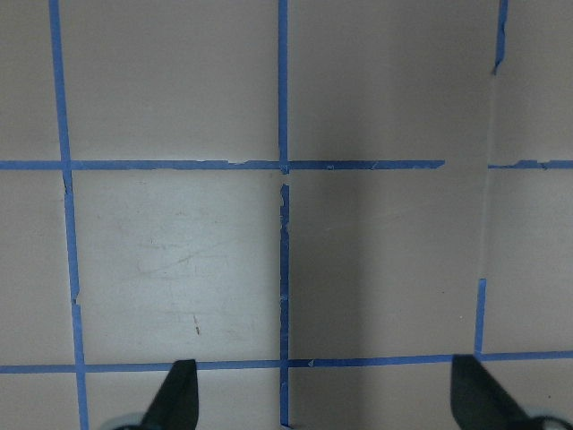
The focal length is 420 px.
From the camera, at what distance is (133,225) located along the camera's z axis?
1.538 ft

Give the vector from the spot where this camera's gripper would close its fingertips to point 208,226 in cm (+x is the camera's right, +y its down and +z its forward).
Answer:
(-10.5, -4.7, 31.4)

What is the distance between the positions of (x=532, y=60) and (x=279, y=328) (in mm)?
424

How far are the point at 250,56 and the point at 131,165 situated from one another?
17.7cm

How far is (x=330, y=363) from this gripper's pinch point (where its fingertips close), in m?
0.368

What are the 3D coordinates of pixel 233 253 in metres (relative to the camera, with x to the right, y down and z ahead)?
(-0.065, 0.042, 0.480)

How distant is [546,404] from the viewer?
20.96 inches

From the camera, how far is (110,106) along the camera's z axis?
1.473 feet

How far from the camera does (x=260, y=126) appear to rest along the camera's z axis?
46.1 centimetres

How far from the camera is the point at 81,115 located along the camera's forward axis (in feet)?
1.472

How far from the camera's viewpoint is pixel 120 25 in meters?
0.438

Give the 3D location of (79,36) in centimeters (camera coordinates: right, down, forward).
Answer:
(-22.2, -19.1, 43.7)

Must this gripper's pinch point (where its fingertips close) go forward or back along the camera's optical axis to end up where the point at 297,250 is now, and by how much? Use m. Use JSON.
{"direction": "forward", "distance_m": 0.324}

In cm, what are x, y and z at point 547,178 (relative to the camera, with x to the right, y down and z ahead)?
(30.6, -4.5, 49.0)

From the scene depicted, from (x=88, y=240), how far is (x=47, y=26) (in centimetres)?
23.1

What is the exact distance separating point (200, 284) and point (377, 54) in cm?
32.8

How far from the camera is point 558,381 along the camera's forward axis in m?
0.529

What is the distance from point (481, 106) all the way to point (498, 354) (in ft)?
0.998

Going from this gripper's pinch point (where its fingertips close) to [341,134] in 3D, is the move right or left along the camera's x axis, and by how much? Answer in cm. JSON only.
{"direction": "right", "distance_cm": 4.7}

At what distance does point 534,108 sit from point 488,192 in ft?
0.352

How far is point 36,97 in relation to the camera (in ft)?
1.453

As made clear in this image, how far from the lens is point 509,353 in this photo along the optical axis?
519 mm

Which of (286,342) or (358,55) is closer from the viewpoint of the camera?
(358,55)
